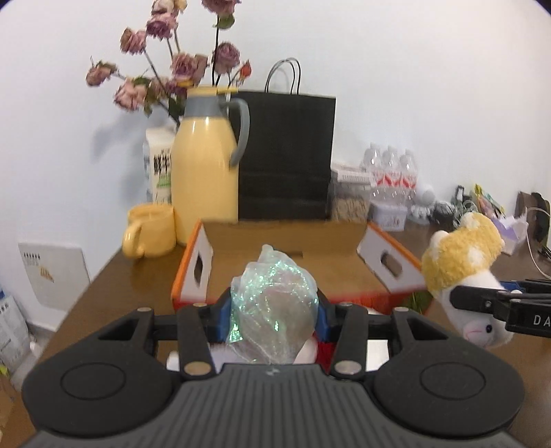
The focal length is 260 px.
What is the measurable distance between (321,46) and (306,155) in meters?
0.348

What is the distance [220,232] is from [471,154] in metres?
0.942

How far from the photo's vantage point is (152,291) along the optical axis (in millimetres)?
358

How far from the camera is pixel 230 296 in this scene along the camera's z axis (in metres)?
0.129

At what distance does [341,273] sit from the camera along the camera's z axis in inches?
17.60

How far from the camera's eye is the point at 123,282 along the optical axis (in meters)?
0.366

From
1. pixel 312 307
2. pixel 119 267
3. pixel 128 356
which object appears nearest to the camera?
pixel 128 356

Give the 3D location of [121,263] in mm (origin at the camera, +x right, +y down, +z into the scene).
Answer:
(-285, 62, 419)

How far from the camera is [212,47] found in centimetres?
56.9

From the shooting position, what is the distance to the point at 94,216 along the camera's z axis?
716mm

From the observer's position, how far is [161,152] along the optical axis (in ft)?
1.655

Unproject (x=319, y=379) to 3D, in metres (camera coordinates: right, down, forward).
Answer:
(0.011, 0.037, 0.055)

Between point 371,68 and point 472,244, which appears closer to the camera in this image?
point 472,244

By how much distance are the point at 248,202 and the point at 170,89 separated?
327 millimetres

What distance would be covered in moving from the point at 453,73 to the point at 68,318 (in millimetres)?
1208

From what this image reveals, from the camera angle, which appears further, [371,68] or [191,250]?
[371,68]

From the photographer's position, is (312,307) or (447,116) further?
(447,116)

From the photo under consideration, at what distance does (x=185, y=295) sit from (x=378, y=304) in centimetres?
22.0

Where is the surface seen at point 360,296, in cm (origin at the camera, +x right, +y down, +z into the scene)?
(9.5, 7.2, 26.5)

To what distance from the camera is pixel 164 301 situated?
341mm

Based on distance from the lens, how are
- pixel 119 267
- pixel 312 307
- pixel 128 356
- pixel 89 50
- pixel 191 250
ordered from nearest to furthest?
pixel 128 356, pixel 312 307, pixel 191 250, pixel 119 267, pixel 89 50

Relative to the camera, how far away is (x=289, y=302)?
0.409ft

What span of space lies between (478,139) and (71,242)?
5.249 ft
